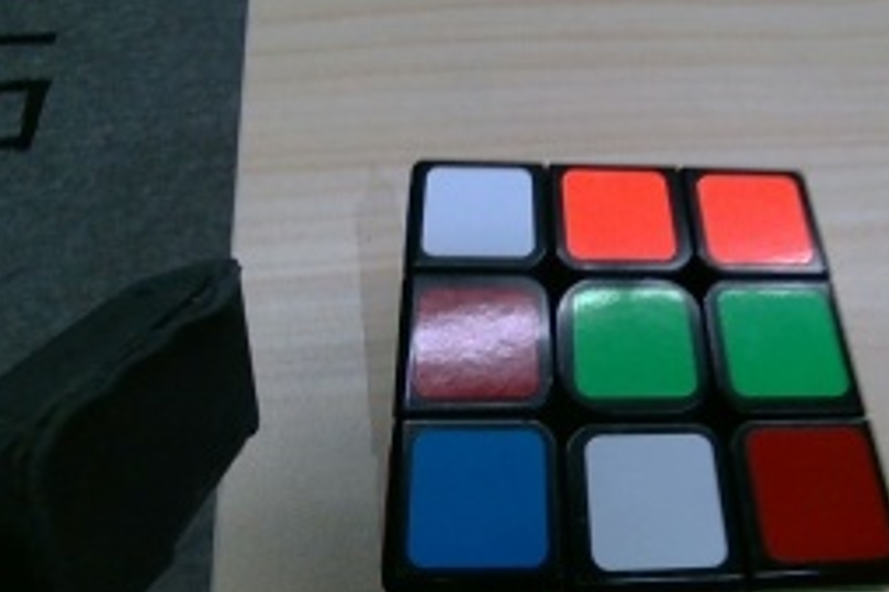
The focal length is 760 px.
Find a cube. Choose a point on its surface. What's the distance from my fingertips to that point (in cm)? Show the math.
Where the fingertips would meet: at (618, 299), depth ~ 11.4 cm
Cube: at (638, 488), depth ~ 8.3 cm
Forward = object depth - fingertip depth = 8.3 - 11.4 = -3.1 cm
Right of the fingertips ~ 0.0 cm
Down from the fingertips ~ 1.9 cm
Distance = sqrt(forward**2 + right**2 + down**2) = sqrt((-3.1)**2 + 0.0**2 + 1.9**2) = 3.6 cm
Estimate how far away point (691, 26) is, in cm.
20.8
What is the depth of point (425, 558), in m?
0.077
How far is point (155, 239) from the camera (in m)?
0.851
